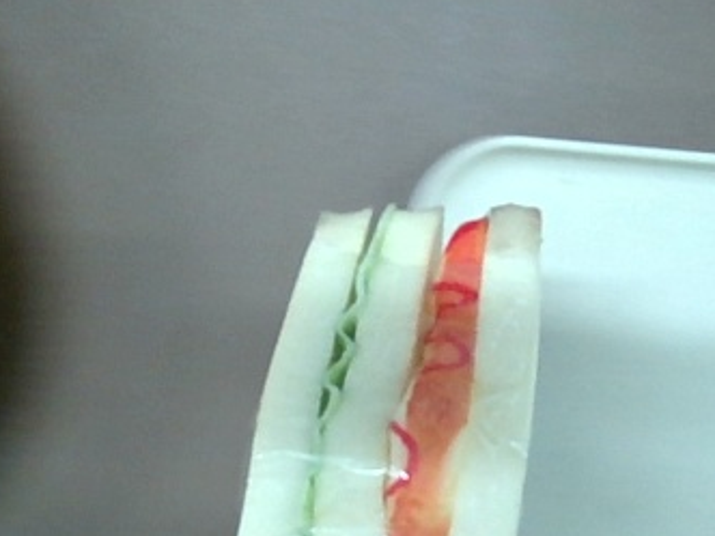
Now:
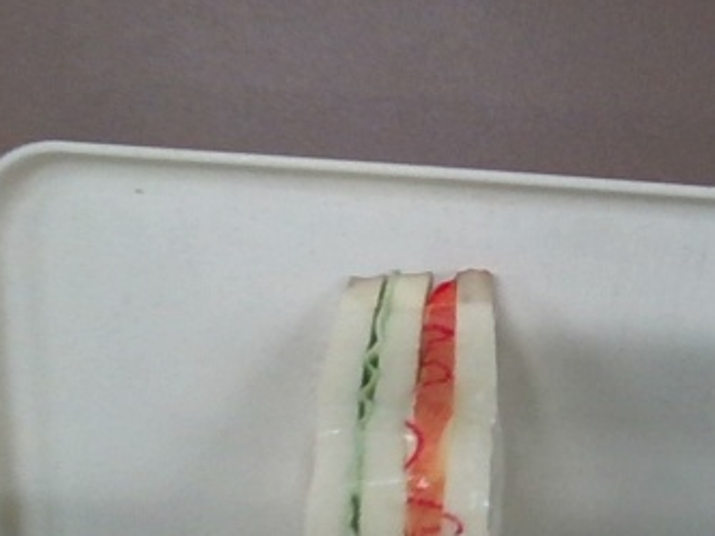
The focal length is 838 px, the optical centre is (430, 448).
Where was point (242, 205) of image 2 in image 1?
[661, 196]
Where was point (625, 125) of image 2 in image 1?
out of view
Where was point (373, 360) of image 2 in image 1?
moved
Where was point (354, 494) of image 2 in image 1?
moved
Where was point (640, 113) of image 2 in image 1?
out of view
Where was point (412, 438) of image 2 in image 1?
moved
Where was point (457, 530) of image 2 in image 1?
moved
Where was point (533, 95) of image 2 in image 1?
out of view
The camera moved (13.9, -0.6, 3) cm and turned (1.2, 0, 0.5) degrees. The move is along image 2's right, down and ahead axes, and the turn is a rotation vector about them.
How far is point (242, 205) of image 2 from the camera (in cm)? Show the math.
Match in image 1: (661, 196)
Lens distortion: small
With the camera's turn undone = (661, 196) rotated by (-1.2, 0, -0.5) degrees = (657, 213)
Shift in x = 657 - 242 = 415 px
Pixels from centre = 657 - 430 = 227 px
Depth = (focal length * move right - pixels from centre * move ahead) / shift = (838 * 13.9 - 227 * 3) / 415 = (11648.2 - 681) / 415 = 10967.2 / 415 = 26.4 cm
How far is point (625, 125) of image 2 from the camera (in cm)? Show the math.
Match in image 1: out of view, so can't triangulate
Estimated depth ~ 24.8 cm
